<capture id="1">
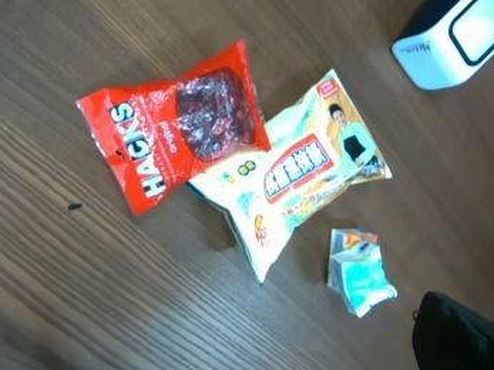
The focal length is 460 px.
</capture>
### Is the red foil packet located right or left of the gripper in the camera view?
left

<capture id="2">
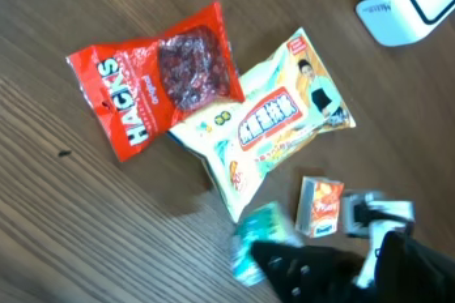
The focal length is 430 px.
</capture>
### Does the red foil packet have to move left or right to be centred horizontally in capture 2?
right

